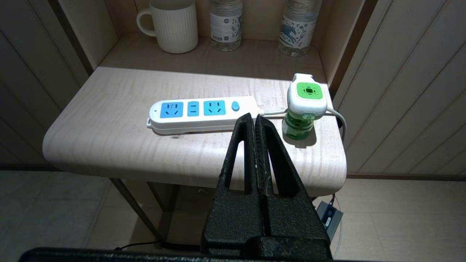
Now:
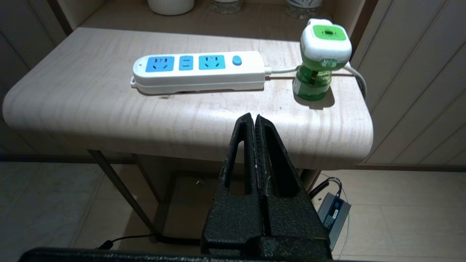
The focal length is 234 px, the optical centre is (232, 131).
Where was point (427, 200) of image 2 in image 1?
[415, 208]
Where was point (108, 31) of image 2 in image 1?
[124, 72]
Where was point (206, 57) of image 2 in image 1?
[209, 103]
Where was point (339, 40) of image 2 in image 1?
[317, 98]
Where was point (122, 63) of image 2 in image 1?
[138, 103]
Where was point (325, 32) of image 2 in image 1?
[306, 90]
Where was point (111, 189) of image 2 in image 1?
[117, 197]
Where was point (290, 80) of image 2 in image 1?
[280, 120]
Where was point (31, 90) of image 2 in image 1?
[65, 131]
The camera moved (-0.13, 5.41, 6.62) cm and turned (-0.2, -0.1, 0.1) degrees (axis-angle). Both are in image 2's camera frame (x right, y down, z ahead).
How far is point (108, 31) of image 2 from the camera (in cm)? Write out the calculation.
In image 1: (124, 72)
Lens distortion: small
With the camera's turn undone = (124, 72) rotated by (0.2, 0.1, -0.1) degrees = (124, 71)
Disparity in y = 71 - 31 = 40 px
Pixels from centre = 71 - 131 = -60 px
Depth = (focal length * move down - pixels from centre * move ahead) / disparity = (234 * 5.41 - (-60) * 6.62) / 40 = (1265.94 - (-397.2)) / 40 = 1663.14 / 40 = 41.6 cm
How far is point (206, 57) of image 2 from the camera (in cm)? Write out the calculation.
In image 1: (209, 103)
Lens distortion: small
With the camera's turn undone = (209, 103) rotated by (0.2, 0.1, -0.1) degrees = (209, 102)
Disparity in y = 102 - 57 = 45 px
Pixels from centre = 102 - 131 = -29 px
Depth = (focal length * move down - pixels from centre * move ahead) / disparity = (234 * 5.41 - (-29) * 6.62) / 45 = (1265.94 - (-191.98)) / 45 = 1457.92 / 45 = 32.4 cm
